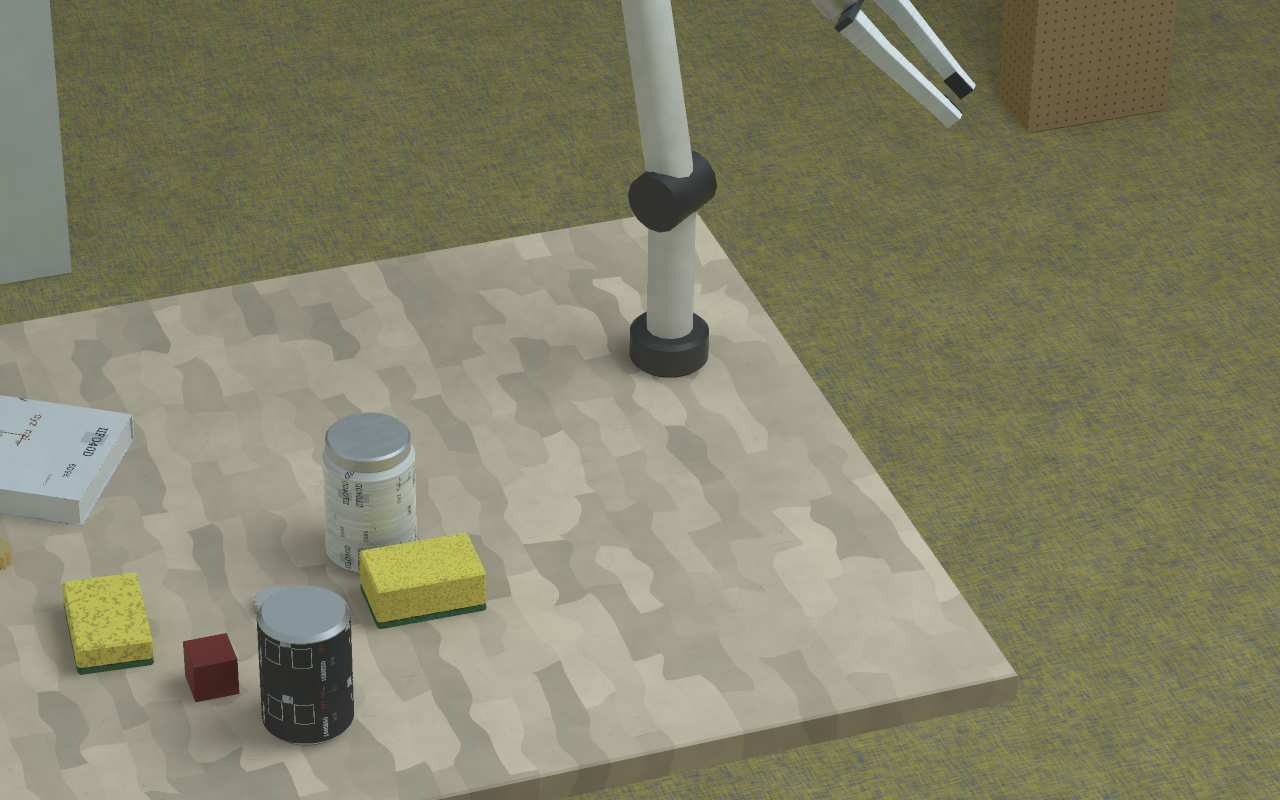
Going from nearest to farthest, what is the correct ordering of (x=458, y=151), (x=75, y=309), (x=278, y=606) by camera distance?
1. (x=278, y=606)
2. (x=75, y=309)
3. (x=458, y=151)

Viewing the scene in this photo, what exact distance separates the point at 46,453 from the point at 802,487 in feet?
2.171

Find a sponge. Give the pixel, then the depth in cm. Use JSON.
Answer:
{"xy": [107, 623], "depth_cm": 314.5}

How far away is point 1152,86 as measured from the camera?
5.355 meters

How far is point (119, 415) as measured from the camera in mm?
3394

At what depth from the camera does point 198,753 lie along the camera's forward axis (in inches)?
120.08

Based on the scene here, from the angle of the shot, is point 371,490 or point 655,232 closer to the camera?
point 371,490

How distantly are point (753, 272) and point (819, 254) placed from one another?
10.0cm

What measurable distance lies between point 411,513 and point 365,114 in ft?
7.148

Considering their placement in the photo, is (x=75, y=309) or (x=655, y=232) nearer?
(x=655, y=232)

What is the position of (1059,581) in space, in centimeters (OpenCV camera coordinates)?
(49.0, 21.2, 447.2)

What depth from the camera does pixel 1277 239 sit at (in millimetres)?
5109

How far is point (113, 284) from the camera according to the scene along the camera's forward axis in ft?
16.323

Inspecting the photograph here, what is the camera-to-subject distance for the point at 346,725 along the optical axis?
3068mm

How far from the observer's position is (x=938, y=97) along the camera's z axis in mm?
3156

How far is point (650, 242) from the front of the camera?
3450mm

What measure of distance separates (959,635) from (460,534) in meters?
0.428

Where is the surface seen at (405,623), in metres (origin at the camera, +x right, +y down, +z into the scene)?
(-0.195, 0.186, 3.190)
